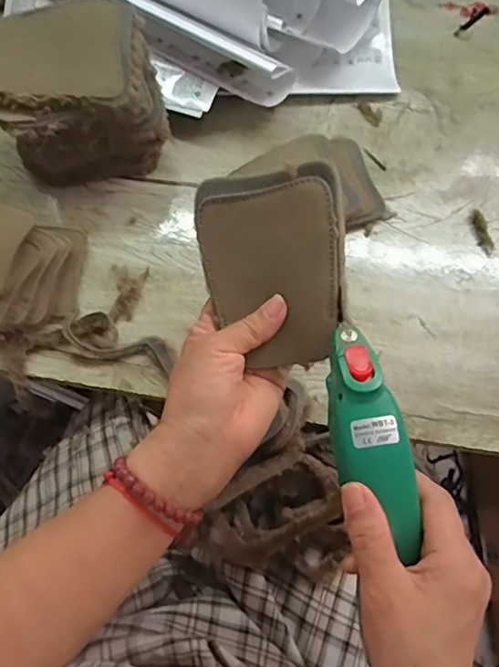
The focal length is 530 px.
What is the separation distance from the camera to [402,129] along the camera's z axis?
563mm

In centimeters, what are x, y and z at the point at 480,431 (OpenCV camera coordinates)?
(19.5, 8.3, 44.8)

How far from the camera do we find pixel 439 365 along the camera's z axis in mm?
471

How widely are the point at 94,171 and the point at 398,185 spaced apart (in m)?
0.297

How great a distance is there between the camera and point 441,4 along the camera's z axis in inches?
24.82

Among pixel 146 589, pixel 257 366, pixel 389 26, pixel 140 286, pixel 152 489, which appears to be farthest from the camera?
pixel 389 26

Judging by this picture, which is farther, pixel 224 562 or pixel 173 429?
pixel 224 562

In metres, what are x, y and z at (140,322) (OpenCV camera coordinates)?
(-0.099, -0.009, 0.481)

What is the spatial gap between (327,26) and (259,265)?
0.378m

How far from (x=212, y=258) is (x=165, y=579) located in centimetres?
27.8

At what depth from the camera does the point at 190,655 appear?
33.5 cm

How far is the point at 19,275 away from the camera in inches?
17.58

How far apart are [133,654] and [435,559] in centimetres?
20.4

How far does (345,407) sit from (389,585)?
9.5cm

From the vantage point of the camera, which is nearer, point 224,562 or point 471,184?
point 224,562

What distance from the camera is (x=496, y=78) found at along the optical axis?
23.31 inches

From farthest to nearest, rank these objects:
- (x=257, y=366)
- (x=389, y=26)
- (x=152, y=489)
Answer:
1. (x=389, y=26)
2. (x=257, y=366)
3. (x=152, y=489)

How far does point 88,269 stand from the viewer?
49.6 centimetres

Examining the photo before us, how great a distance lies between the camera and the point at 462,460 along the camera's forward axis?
961mm

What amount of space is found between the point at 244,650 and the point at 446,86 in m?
0.579

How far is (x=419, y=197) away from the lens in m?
0.534

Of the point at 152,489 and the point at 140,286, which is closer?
the point at 152,489

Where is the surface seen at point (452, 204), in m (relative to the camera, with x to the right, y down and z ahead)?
(0.199, -0.126, 0.532)
